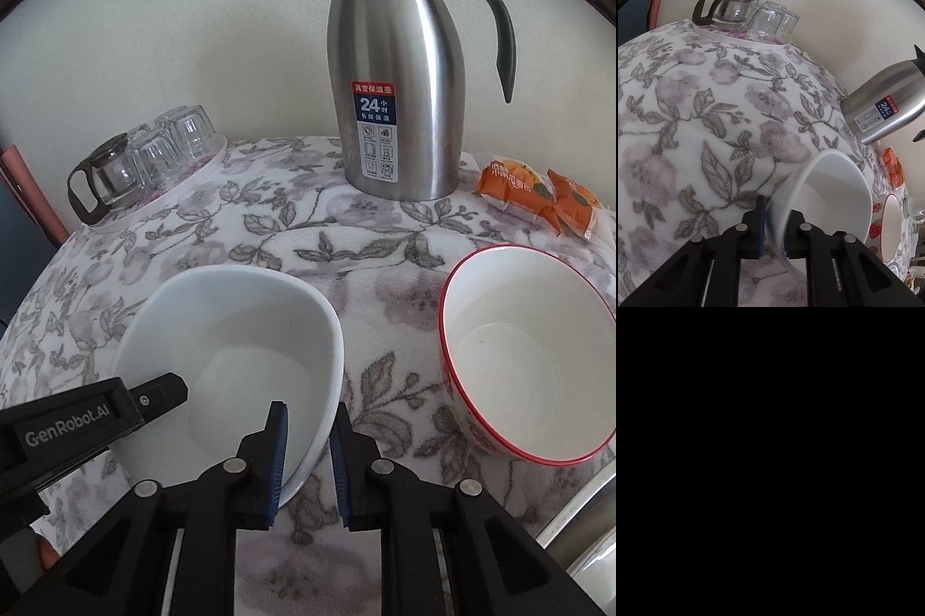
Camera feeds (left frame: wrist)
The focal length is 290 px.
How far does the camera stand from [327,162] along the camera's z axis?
32.6 cm

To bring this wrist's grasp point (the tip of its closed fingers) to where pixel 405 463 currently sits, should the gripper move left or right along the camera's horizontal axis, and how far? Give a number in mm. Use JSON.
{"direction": "right", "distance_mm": 53}

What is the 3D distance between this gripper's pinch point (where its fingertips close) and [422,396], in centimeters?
7.0

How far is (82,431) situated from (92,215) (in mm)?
445

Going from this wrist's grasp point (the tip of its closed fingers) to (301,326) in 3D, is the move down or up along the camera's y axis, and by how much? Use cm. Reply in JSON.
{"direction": "up", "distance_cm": 3.9}

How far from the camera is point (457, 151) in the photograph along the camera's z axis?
0.750ft

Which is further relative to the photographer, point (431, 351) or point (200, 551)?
point (431, 351)

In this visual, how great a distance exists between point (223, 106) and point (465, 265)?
0.485m

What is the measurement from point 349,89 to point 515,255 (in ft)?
0.601

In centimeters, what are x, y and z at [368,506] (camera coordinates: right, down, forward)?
(1.6, 5.0, 6.1)

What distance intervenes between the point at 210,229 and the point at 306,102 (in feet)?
0.870

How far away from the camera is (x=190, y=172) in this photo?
36.8 centimetres

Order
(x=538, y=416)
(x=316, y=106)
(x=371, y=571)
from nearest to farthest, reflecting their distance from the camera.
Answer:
1. (x=371, y=571)
2. (x=538, y=416)
3. (x=316, y=106)

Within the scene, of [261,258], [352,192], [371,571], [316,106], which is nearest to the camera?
[371,571]

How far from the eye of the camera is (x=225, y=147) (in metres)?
0.399

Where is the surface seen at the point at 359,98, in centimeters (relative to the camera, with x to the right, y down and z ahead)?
(4.2, -17.5, 19.3)

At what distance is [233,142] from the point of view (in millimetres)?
439

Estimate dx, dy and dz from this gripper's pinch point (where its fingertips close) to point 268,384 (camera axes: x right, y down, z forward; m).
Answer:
(-0.023, -0.002, 0.043)

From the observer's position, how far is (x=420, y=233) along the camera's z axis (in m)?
0.220

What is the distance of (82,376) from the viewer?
7.96 inches

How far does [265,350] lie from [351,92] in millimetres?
217

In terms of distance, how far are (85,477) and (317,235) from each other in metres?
0.275

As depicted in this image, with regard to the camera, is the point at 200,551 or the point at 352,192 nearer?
the point at 200,551

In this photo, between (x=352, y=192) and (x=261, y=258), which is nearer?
(x=261, y=258)

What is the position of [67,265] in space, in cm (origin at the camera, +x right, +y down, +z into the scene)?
(-36.9, -7.6, 33.5)

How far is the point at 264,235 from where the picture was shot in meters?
0.255

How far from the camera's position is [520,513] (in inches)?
3.77
